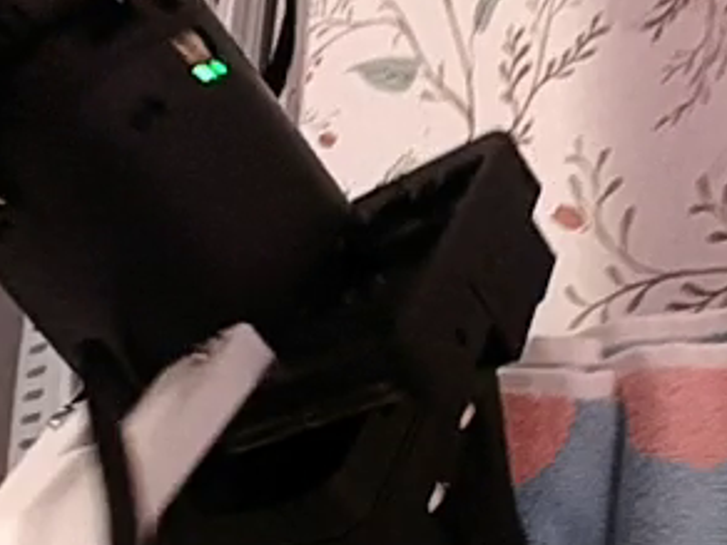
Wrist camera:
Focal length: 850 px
- estimated 3D distance, the spot at pixel <623, 386> to the spot at pixel <551, 230>: 0.055 m
- measured depth of the spot at pixel <255, 187>: 0.126 m
- estimated depth of the spot at pixel <623, 386>: 0.202 m
